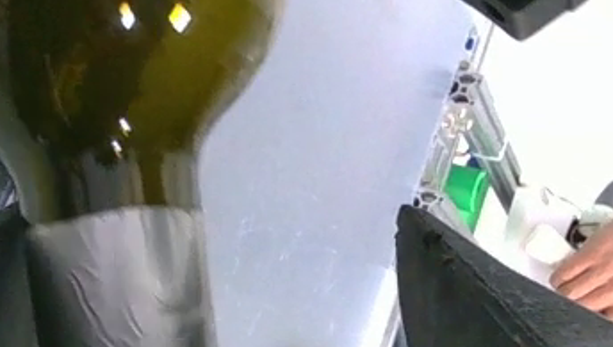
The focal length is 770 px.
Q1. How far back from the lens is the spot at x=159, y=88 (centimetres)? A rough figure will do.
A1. It's 11 cm away.

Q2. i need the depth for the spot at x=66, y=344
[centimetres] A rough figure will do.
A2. That's 10 cm.

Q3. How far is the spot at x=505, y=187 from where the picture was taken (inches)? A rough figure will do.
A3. 37 in, roughly.

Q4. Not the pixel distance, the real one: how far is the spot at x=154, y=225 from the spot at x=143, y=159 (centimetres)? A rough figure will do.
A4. approx 1 cm

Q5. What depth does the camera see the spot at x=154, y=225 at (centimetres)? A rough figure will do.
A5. Somewhere near 11 cm.

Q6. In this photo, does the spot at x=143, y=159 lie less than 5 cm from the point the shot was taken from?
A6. No.

